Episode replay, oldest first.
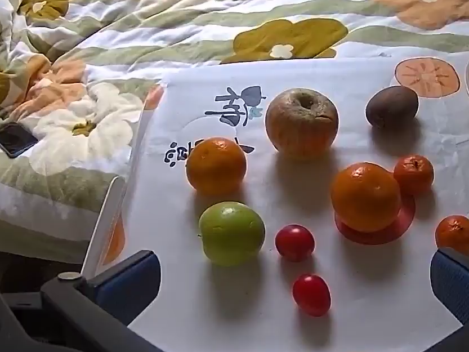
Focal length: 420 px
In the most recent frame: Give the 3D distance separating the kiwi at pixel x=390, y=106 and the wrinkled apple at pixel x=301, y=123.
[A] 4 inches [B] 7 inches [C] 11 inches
[A]
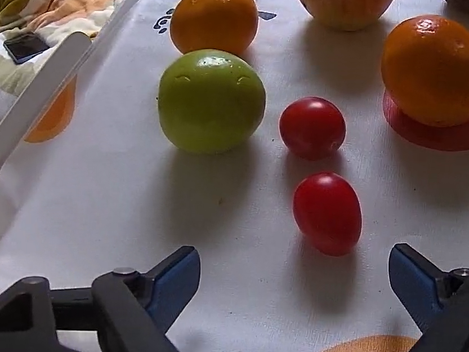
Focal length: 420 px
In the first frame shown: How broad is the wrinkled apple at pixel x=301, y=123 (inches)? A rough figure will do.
3 inches.
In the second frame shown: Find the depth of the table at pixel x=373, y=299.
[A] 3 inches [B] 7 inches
[B]
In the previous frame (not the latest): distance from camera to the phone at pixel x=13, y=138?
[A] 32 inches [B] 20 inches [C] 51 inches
[A]
